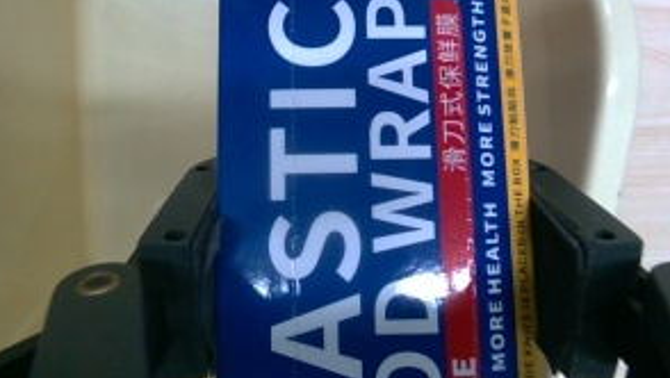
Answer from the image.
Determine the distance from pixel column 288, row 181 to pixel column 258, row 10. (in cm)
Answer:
It comes to 3.0 centimetres.
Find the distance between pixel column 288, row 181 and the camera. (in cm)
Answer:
8.1 centimetres from the camera.
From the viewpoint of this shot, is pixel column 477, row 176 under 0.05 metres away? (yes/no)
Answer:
no
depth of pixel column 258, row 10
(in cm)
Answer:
Somewhere near 8.2 centimetres.
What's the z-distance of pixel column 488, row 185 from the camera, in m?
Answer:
I'd estimate 0.084 metres.
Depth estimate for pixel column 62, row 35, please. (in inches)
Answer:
Somewhere near 7.9 inches.
